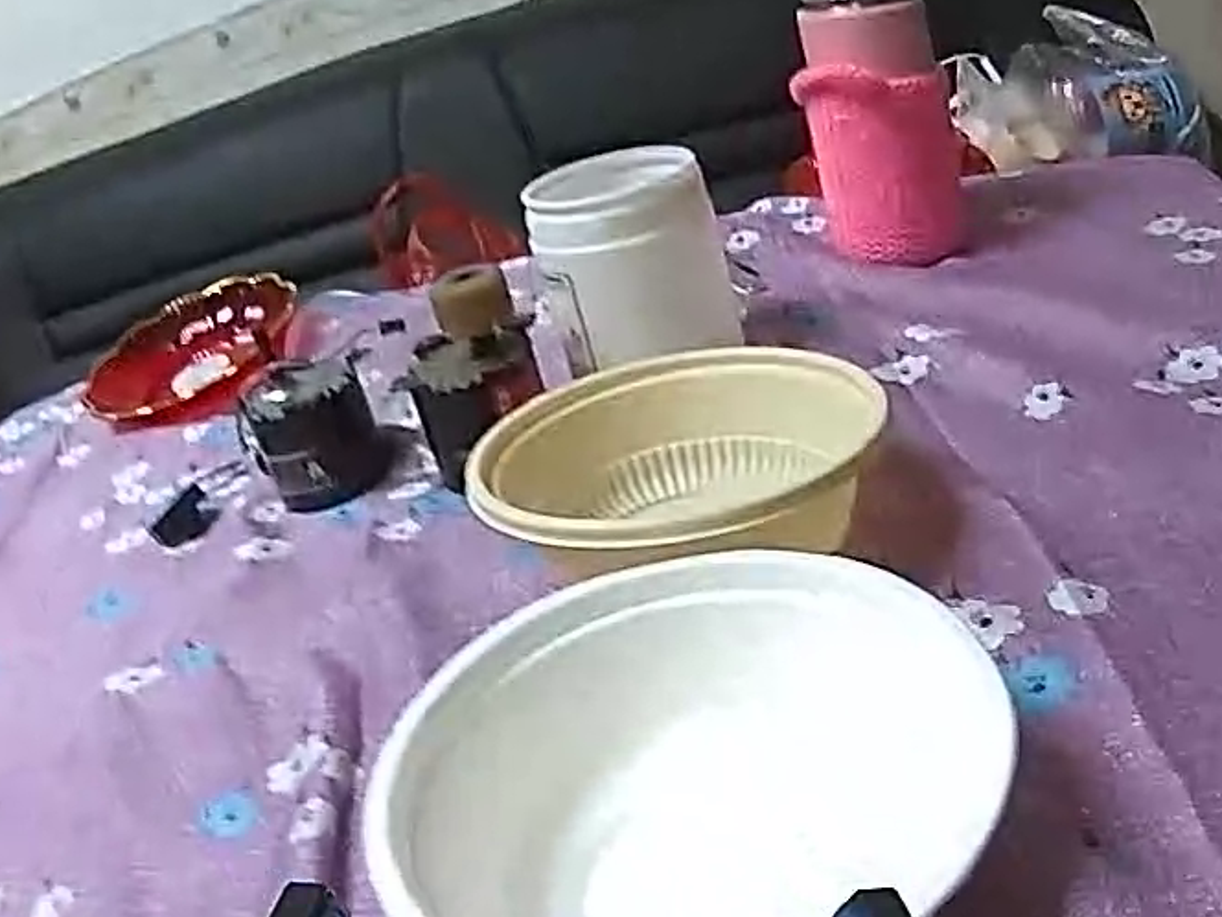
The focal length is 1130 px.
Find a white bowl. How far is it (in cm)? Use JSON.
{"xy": [696, 790], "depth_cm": 30.7}
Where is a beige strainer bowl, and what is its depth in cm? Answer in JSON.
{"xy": [678, 459], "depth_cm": 44.5}
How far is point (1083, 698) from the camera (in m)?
0.301
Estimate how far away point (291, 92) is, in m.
1.507
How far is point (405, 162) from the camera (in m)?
1.456
